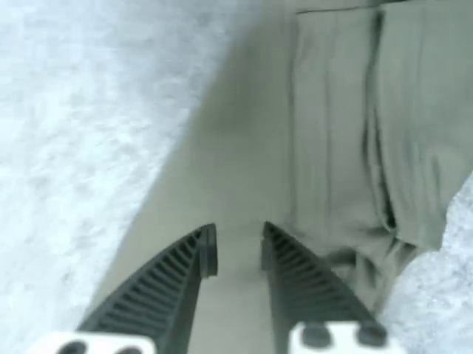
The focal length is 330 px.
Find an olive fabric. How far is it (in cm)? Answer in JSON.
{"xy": [329, 130], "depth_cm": 18.5}
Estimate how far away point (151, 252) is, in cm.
21.1
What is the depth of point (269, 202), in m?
0.196
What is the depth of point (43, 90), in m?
0.197
